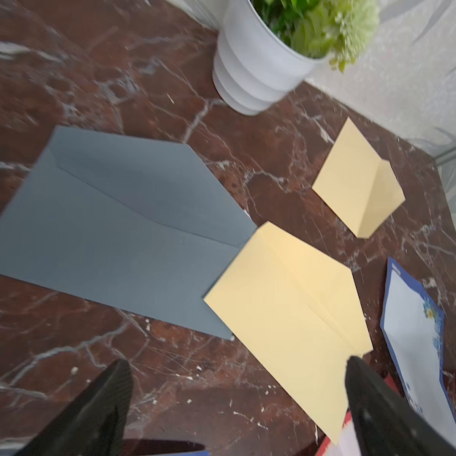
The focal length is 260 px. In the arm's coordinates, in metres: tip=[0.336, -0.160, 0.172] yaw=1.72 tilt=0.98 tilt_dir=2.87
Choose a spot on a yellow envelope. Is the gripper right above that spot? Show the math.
Yellow envelope: at (284, 298)
Spot straight below the gripper: (144, 353)
Gap right in the picture: about 0.157 m
Gap up in the picture: about 0.053 m
Picture right, in the arm's axes = (cos(yaw), sin(yaw)) = (cos(1.72), sin(1.72)) = (-0.149, 0.989)
Picture up, in the arm's axes = (-sin(yaw), cos(yaw)) = (-0.989, -0.149)
Move = gap right * picture right + gap up * picture up = 0.157 * (-0.149, 0.989) + 0.053 * (-0.989, -0.149) = (-0.076, 0.147) m
Goal = tip + move = (0.336, -0.160) + (-0.076, 0.147) = (0.260, -0.013) m
Distance to move = sqrt((-0.076)^2 + 0.147^2) = 0.165 m
Lined up (within 0.02 m)? 0.165 >= 0.02, so no
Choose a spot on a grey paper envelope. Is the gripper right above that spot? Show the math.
Grey paper envelope: at (122, 227)
Spot straight below the gripper: (144, 353)
Gap right in the picture: about -0.034 m
Gap up in the picture: about 0.102 m
Picture right, in the arm's axes = (cos(yaw), sin(yaw)) = (cos(1.72), sin(1.72)) = (-0.149, 0.989)
Picture up, in the arm's axes = (-sin(yaw), cos(yaw)) = (-0.989, -0.149)
Move = gap right * picture right + gap up * picture up = -0.034 * (-0.149, 0.989) + 0.102 * (-0.989, -0.149) = (-0.096, -0.049) m
Goal = tip + move = (0.336, -0.160) + (-0.096, -0.049) = (0.240, -0.209) m
Distance to move = sqrt((-0.096)^2 + (-0.049)^2) = 0.108 m
Lined up (within 0.02 m)? 0.108 >= 0.02, so no
